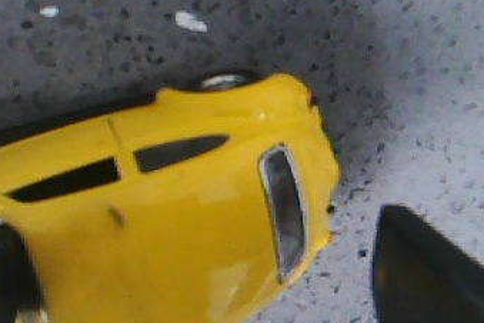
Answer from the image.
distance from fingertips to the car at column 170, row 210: 0.01 m.
